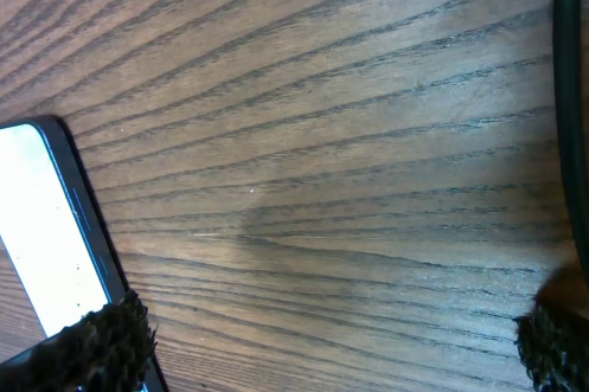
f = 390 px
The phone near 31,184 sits 15 cm from the gripper's fingertips.
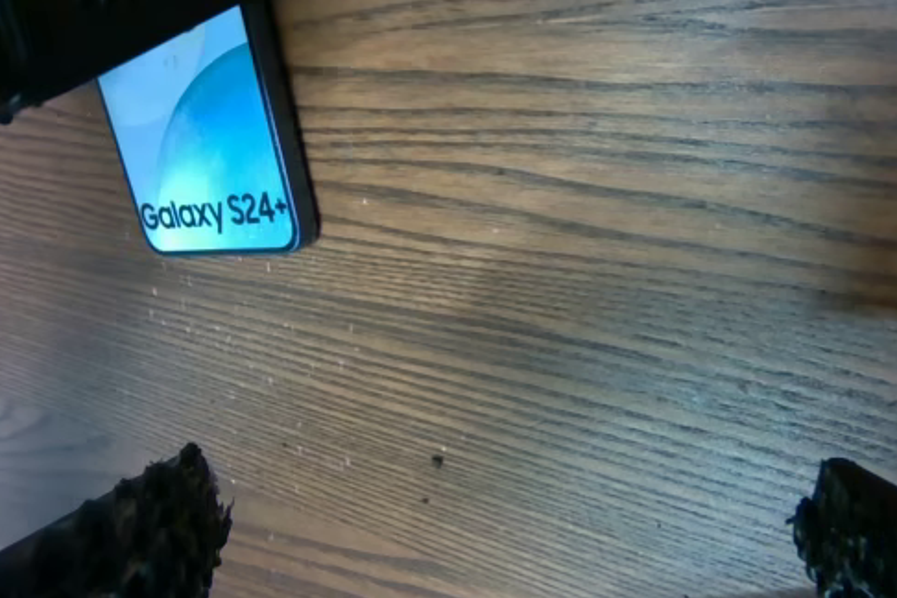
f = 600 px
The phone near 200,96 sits 15 cm from the gripper's fingertips.
